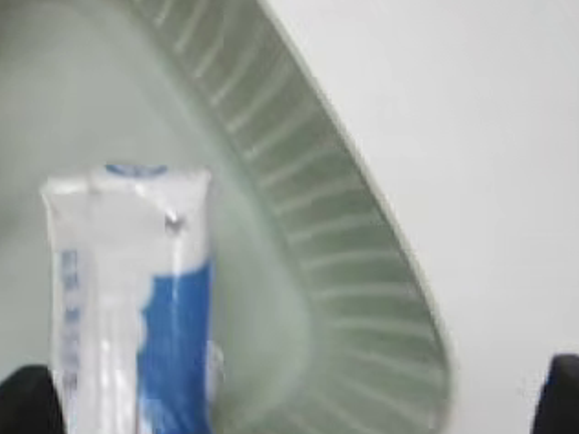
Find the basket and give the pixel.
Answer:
(365,301)

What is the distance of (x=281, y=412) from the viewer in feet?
1.076

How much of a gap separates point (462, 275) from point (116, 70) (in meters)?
0.150

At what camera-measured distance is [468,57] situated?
1.136 ft

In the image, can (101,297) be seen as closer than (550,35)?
Yes

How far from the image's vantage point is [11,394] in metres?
0.108

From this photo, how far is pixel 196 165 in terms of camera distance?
0.333 meters

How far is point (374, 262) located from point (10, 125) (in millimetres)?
143

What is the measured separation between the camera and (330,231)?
1.015 feet

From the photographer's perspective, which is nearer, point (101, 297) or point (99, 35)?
point (101, 297)

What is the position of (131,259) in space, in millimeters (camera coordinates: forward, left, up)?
(221, 39, -10)

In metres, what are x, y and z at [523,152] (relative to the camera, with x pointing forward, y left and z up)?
(0.345, -0.090, 0.025)

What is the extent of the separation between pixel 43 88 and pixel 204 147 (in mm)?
61

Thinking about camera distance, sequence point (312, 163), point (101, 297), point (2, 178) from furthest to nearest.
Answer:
point (2, 178) → point (312, 163) → point (101, 297)

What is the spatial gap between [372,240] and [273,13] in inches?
4.36

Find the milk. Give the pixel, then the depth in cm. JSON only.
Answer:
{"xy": [132, 308], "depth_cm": 22.1}

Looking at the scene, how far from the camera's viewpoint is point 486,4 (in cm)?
34.8

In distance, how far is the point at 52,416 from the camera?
113 mm

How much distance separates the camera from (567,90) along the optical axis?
348mm
